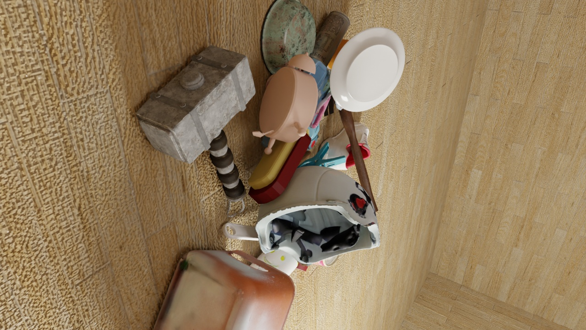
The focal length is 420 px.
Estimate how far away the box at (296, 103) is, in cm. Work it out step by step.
Edge pixels: (306, 53), (268, 154)
Actual size parallel to the image plane ≈ 22.8 cm
Size in the image = √((306 - 268)² + (154 - 53)²) = 108 px
Depth = focal length × actual size / size in the image = 420 × 22.8 / 108 = 88.7 cm
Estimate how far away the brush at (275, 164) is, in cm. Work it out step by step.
Edge pixels: (308, 133), (257, 203)
Actual size parallel to the image plane ≈ 16.5 cm
Size in the image = √((308 - 257)² + (203 - 133)²) = 87 px
Depth = focal length × actual size / size in the image = 420 × 16.5 / 87 = 79.7 cm
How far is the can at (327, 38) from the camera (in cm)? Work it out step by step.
Edge pixels: (341, 12), (316, 59)
Actual size parallel to the image plane ≈ 11.6 cm
Size in the image = √((341 - 316)² + (59 - 12)²) = 53 px
Depth = focal length × actual size / size in the image = 420 × 11.6 / 53 = 91.9 cm
